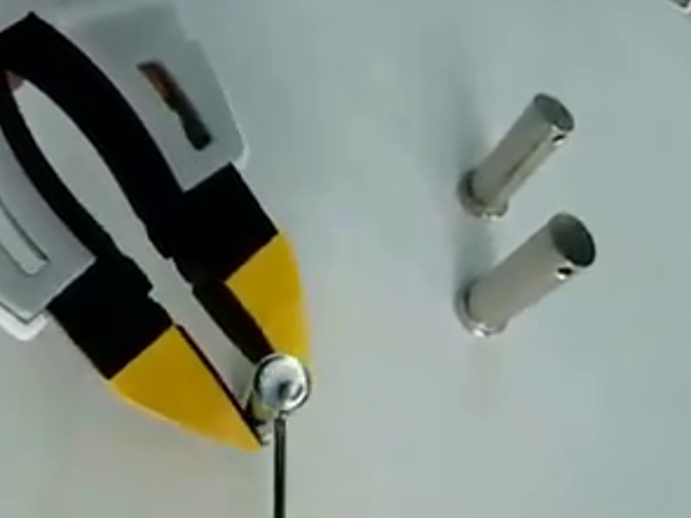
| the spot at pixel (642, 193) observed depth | 11.0 inches |
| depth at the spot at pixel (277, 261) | 4.9 inches |
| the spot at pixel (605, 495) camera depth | 7.2 inches |
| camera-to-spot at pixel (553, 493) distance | 7.0 inches |
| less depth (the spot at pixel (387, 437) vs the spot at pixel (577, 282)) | the spot at pixel (387, 437) |
